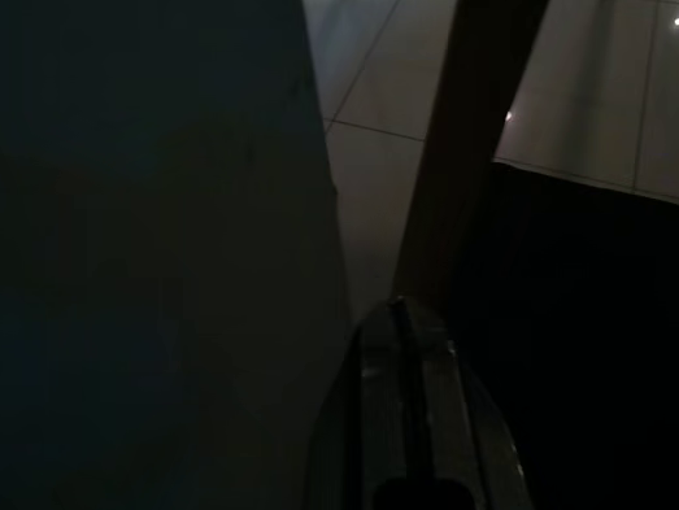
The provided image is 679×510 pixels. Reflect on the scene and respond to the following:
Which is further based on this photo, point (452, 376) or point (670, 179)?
point (670, 179)

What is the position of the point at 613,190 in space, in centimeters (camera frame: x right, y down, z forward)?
(47.3, -11.3, 87.4)

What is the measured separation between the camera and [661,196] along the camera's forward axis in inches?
33.77

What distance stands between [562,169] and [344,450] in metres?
0.944

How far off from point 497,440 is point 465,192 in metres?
0.325

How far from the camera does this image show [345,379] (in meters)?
0.082

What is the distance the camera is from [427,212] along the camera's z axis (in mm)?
401

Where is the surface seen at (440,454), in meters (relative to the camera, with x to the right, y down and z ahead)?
(0.014, 0.026, 0.068)

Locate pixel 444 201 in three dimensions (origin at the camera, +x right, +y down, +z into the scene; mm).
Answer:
(79, -40, 388)

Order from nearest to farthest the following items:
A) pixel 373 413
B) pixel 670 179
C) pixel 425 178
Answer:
1. pixel 373 413
2. pixel 425 178
3. pixel 670 179

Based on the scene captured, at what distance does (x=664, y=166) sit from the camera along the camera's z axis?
892 millimetres

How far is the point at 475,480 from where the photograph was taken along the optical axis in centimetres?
6.6

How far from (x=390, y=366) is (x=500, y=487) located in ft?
0.074

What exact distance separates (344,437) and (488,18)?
0.905 ft

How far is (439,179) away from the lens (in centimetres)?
37.5

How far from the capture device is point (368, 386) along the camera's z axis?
0.077 meters

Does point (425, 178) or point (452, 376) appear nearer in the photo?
point (452, 376)

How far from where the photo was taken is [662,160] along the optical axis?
902 millimetres

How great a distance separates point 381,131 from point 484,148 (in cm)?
68.2

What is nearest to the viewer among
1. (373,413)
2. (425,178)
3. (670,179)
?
(373,413)

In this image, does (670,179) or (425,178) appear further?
(670,179)

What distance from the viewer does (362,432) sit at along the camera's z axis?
7.2 cm

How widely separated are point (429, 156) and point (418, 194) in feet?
0.121
